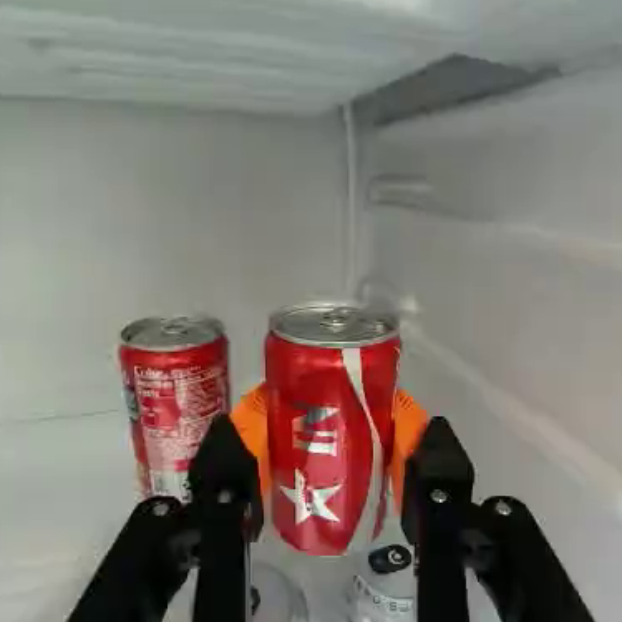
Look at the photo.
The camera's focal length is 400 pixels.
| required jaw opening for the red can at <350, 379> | 50 millimeters |
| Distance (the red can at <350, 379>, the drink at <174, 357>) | 105 millimeters |
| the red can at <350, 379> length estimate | 104 millimeters |
